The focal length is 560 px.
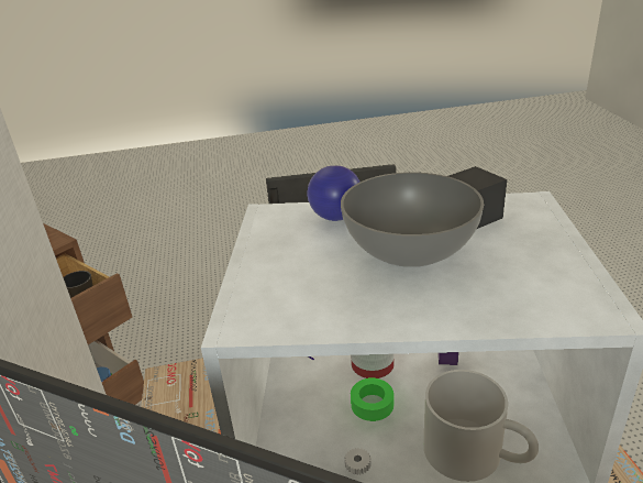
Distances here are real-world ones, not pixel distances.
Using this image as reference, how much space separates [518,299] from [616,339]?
0.088 m

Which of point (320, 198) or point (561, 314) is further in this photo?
point (320, 198)

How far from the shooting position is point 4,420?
0.485m

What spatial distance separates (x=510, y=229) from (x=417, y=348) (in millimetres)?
228

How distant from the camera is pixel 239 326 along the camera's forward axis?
520 millimetres

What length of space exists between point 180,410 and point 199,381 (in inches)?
2.98

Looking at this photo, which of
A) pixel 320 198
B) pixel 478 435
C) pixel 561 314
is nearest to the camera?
pixel 561 314

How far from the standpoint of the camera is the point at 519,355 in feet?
2.472

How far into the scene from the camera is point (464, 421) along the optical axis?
2.161 feet

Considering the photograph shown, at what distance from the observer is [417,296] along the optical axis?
1.775ft

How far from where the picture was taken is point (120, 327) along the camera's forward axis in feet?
8.377

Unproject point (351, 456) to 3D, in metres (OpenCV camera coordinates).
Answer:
(0.033, 0.240, 0.623)

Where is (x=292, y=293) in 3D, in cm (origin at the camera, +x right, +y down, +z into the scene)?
(-2.9, 5.2, 56.0)

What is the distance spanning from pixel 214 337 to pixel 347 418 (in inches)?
9.90

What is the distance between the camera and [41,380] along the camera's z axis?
0.422 metres

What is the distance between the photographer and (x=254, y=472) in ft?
1.169

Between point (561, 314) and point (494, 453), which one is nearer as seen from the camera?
point (561, 314)
